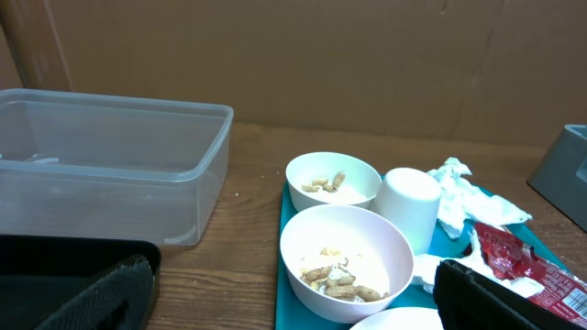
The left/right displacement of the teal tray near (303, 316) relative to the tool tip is 0.8 cm to the right.
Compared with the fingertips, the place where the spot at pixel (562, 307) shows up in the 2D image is lower.
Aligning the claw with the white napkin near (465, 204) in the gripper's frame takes 22.2 cm to the right and 14.2 cm down.
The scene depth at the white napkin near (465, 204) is 38.4 cm.
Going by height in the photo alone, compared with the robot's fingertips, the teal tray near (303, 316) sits lower.
